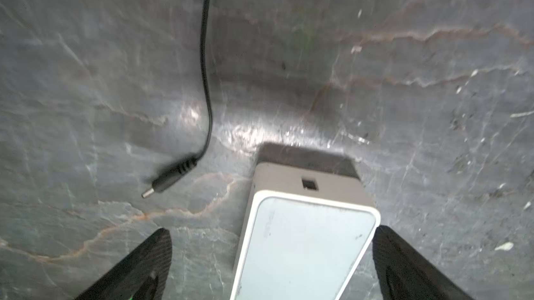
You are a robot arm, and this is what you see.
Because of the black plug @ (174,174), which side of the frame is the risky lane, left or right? Left.
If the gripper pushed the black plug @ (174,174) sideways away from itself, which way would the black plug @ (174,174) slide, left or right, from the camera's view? Left.
